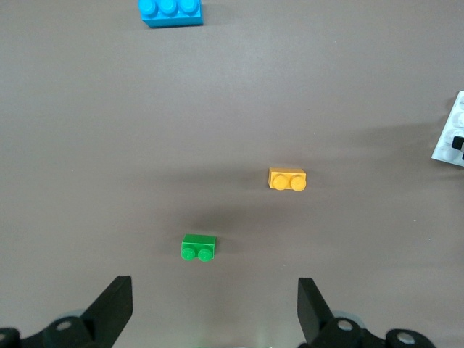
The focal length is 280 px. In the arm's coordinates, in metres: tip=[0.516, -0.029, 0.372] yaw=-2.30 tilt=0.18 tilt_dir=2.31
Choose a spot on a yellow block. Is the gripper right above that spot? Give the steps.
Yellow block: at (287, 179)
Going straight down, the gripper lands at: (232, 156)
Offset right in the picture: about 0.097 m
Offset up in the picture: about -0.033 m
Picture right, in the arm's axes = (cos(yaw), sin(yaw)) = (cos(-2.30), sin(-2.30)) = (-0.666, -0.746)
Picture up, in the arm's axes = (-sin(yaw), cos(yaw)) = (0.746, -0.666)
Move = offset right * picture right + offset up * picture up = 0.097 * (-0.666, -0.746) + (-0.033) * (0.746, -0.666) = (-0.089, -0.050) m
Goal = tip + move = (0.516, -0.029) + (-0.089, -0.050) = (0.427, -0.079) m
Length of the move = sqrt((-0.089)^2 + (-0.050)^2) = 0.102 m
Lined up (within 0.02 m)? 0.102 >= 0.02, so no
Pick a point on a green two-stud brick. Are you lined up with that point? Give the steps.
Green two-stud brick: at (199, 248)
Going straight down, the gripper lands at: (232, 156)
Offset right in the picture: about -0.065 m
Offset up in the picture: about -0.167 m
Picture right, in the arm's axes = (cos(yaw), sin(yaw)) = (cos(-2.30), sin(-2.30)) = (-0.666, -0.746)
Picture up, in the arm's axes = (-sin(yaw), cos(yaw)) = (0.746, -0.666)
Move = offset right * picture right + offset up * picture up = -0.065 * (-0.666, -0.746) + (-0.167) * (0.746, -0.666) = (-0.081, 0.160) m
Goal = tip + move = (0.516, -0.029) + (-0.081, 0.160) = (0.435, 0.131) m
Length of the move = sqrt((-0.081)^2 + 0.160^2) = 0.179 m
Lined up (within 0.02 m)? 0.179 >= 0.02, so no
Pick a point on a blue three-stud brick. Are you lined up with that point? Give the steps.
Blue three-stud brick: at (170, 11)
Going straight down, the gripper lands at: (232, 156)
Offset right in the picture: about -0.089 m
Offset up in the picture: about 0.235 m
Picture right, in the arm's axes = (cos(yaw), sin(yaw)) = (cos(-2.30), sin(-2.30)) = (-0.666, -0.746)
Picture up, in the arm's axes = (-sin(yaw), cos(yaw)) = (0.746, -0.666)
Move = offset right * picture right + offset up * picture up = -0.089 * (-0.666, -0.746) + 0.235 * (0.746, -0.666) = (0.235, -0.090) m
Goal = tip + move = (0.516, -0.029) + (0.235, -0.090) = (0.751, -0.119) m
Length of the move = sqrt(0.235^2 + (-0.090)^2) = 0.252 m
Lined up (within 0.02 m)? 0.252 >= 0.02, so no
